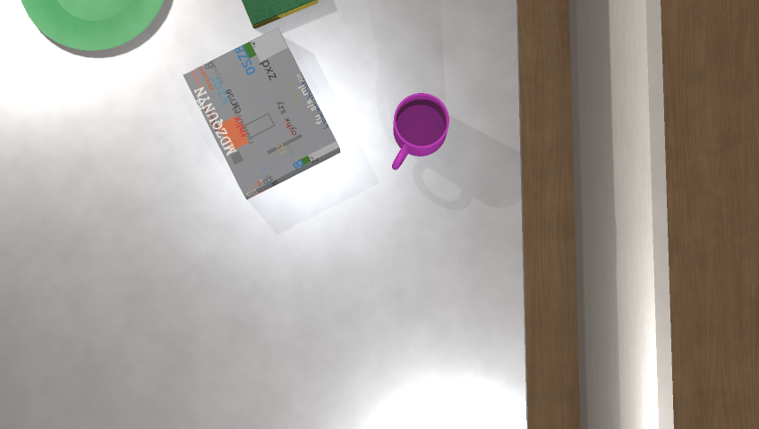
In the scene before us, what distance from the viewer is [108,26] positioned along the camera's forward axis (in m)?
2.79

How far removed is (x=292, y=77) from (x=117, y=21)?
0.931 ft

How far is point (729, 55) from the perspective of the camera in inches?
138.31

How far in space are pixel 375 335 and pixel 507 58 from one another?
45.7cm

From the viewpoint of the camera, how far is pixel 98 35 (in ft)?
9.15

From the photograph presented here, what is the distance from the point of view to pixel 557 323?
346.5 centimetres

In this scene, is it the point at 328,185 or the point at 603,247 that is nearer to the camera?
the point at 328,185

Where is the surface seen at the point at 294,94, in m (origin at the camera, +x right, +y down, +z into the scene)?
(-0.123, -0.175, 2.732)

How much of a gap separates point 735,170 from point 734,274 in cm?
19.5

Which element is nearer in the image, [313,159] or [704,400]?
[313,159]

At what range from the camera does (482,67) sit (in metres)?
2.80

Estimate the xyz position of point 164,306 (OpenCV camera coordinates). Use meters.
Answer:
(-0.317, 0.135, 2.764)

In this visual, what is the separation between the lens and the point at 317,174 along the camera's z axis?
9.128ft

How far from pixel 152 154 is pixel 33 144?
177 mm

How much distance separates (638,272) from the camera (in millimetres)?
2647

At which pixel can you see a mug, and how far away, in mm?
(419,126), 2785 mm

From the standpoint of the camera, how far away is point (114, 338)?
2759mm

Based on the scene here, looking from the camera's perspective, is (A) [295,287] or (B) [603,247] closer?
(A) [295,287]
